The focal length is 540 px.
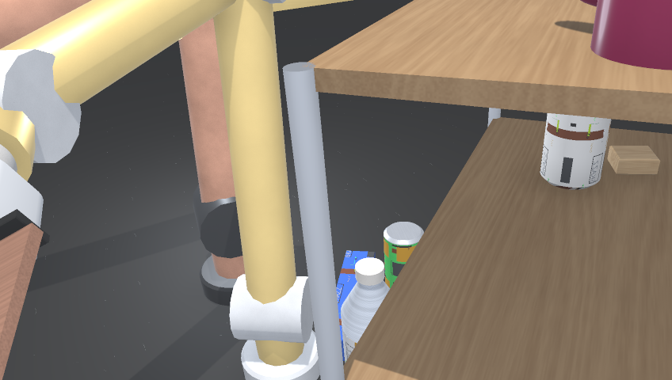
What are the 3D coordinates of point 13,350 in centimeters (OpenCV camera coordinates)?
(-45.2, 22.5, 75.8)

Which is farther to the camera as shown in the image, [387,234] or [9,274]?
[387,234]

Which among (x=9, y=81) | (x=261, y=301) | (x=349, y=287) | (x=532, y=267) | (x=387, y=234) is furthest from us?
(x=349, y=287)

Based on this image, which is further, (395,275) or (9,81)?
(395,275)

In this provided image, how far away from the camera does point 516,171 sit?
0.620 meters

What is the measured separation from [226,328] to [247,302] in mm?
175

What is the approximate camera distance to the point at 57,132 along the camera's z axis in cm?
37.8

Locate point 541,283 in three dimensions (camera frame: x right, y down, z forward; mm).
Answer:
(170, 77, 447)

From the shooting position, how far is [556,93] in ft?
0.712

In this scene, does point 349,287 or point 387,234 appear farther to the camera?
point 349,287

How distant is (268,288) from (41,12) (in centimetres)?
38.2

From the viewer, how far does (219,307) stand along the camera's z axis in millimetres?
806

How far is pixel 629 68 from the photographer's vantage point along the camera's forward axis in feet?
0.744

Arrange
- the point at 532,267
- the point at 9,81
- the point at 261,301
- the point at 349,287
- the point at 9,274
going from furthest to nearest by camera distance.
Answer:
the point at 349,287 > the point at 261,301 > the point at 532,267 > the point at 9,81 > the point at 9,274

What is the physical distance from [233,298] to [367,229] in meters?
0.390

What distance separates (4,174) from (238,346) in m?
0.512

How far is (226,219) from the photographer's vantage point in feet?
2.430

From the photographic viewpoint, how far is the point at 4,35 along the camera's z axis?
57.2 centimetres

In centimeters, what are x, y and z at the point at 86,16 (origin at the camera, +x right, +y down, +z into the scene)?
(-18.3, -12.8, 39.7)

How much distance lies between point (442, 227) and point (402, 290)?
0.338 feet

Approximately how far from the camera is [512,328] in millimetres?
405

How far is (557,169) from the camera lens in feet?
1.860

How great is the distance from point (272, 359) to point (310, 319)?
6.5cm
